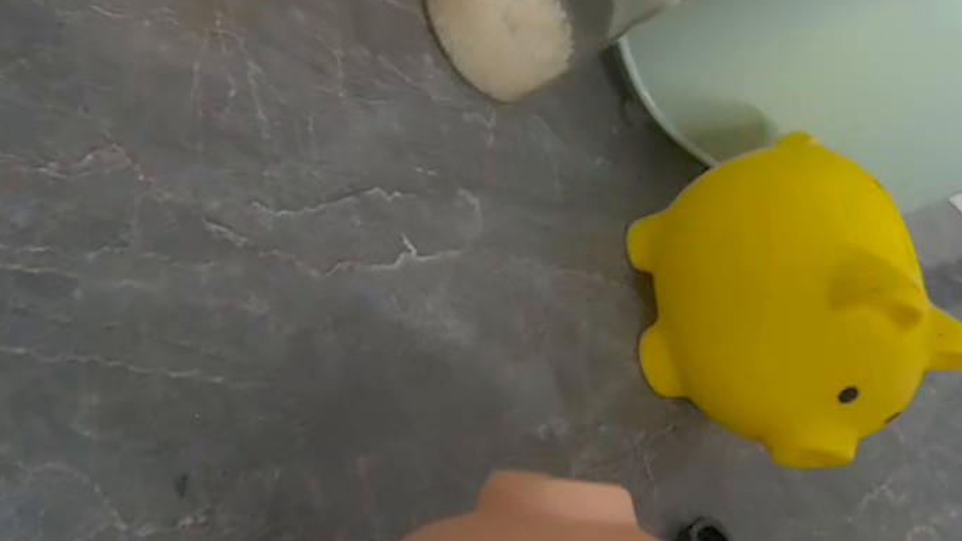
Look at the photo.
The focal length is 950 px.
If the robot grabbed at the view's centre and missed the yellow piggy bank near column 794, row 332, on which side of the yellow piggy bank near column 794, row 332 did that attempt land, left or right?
Left.
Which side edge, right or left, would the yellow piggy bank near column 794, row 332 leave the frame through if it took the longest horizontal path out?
Left.
